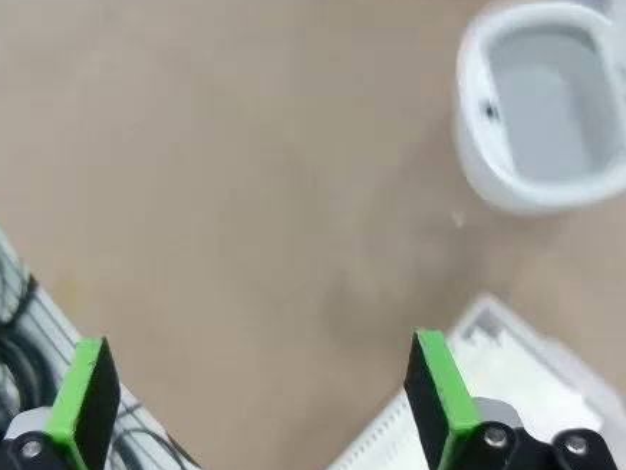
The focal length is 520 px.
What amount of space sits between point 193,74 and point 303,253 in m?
0.218

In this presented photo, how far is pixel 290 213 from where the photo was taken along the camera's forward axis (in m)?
0.487

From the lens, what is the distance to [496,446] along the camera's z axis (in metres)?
0.091

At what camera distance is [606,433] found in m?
0.410

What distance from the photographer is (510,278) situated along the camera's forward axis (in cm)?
44.2

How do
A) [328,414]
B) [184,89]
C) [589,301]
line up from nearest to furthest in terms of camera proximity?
[589,301], [328,414], [184,89]

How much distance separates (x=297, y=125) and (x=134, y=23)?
0.768 feet

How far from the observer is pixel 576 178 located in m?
0.422

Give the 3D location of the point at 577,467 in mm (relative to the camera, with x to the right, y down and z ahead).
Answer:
(50, 44, 83)

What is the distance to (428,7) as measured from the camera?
0.459 m

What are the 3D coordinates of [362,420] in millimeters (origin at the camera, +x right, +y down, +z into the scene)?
(47, 174, 468)

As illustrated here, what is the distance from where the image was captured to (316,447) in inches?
18.75

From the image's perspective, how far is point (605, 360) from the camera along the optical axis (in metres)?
0.421

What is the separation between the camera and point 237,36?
502mm

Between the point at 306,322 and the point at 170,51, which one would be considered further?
the point at 170,51

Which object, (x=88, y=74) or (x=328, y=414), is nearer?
(x=328, y=414)

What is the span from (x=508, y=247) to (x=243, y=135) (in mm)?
271

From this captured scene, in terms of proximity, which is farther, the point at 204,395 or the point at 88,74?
the point at 88,74

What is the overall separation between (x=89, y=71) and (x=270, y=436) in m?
0.445

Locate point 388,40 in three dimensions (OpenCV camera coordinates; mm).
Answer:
(72, -184, 468)

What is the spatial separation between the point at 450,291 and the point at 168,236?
28.0cm

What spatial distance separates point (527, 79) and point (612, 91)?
11.5 centimetres

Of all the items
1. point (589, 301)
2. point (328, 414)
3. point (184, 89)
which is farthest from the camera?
point (184, 89)
